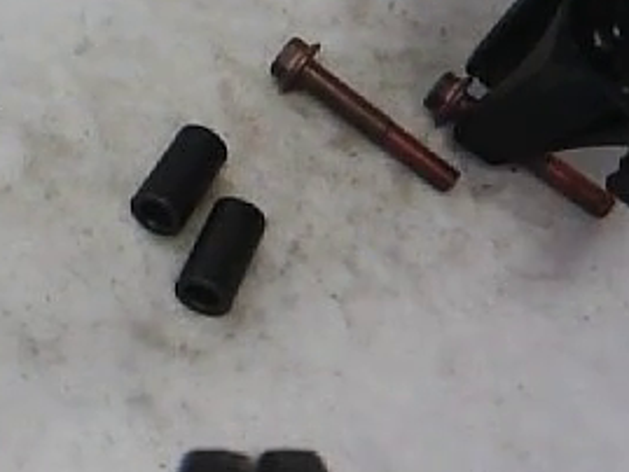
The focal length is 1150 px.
How far back from the lens is the spot at pixel [372, 106]? Roughly is fine. 392 millimeters
How far would I have to move to get from the spot at pixel [382, 426] to the spot at pixel [115, 342] in a straight line? Roughly is fine. 81 millimeters
What's the depth of the spot at pixel [115, 342] in this frame? Roughly is fine. 326 millimeters
How far does the spot at pixel [242, 143] lie from the point of view of this shot? Roughly is fine. 378 millimeters
Checking: how far is the spot at pixel [195, 370] from my camera right now? Roughly is fine. 330 millimeters
what is distance of the spot at pixel [125, 110] to the camera
Roughly is fine. 369 millimeters
Tell me how far it is between the spot at pixel [524, 384] and the spot at pixel [195, 370]. Roughly is fine. 105 millimeters
How far off is the spot at pixel [242, 143] from the spot at pixel [372, 106]? Roughly is fine. 48 millimeters
